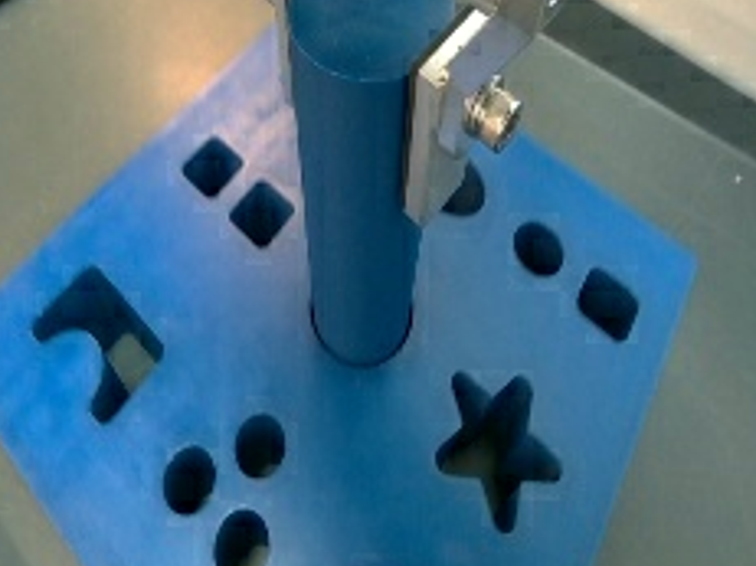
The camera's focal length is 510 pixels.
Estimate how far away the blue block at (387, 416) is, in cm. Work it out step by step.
Physical span ~ 24.1 cm
Edge pixels: (21, 268), (609, 506)
Apparent span = sqrt((609 - 21)**2 + (506 - 268)**2) = 634 px
Depth = focal length * physical span / apparent span = 510 * 24.1 / 634 = 19.4 cm
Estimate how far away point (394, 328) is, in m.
0.179
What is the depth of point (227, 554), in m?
0.186
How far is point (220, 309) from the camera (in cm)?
20.9
